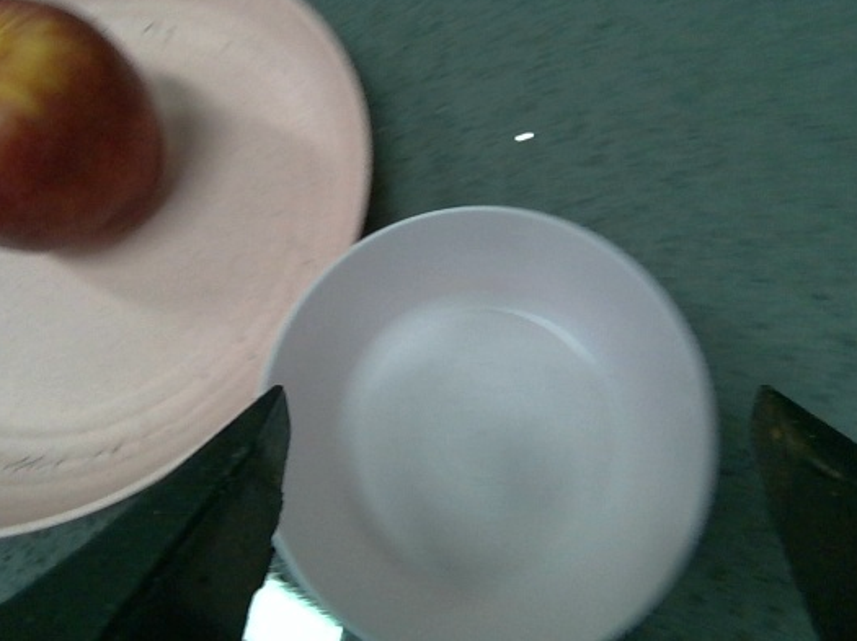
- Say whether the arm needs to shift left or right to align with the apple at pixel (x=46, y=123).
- Going by the photo, left.
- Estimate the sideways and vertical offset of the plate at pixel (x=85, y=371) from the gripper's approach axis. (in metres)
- The in-plane displacement from the gripper axis to the plate at pixel (x=85, y=371) amounts to 0.138 m left and 0.078 m down.
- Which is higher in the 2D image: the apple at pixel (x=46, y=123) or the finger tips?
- In the 2D image, the apple at pixel (x=46, y=123) appears higher than the finger tips.
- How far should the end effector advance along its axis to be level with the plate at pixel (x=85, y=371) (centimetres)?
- 10.0 cm from the fingertips.
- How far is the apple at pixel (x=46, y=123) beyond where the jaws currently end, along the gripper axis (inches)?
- About 4.1 in, forward only.
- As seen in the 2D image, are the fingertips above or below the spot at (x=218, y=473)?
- In the 2D image, the fingertips are above the spot at (x=218, y=473).
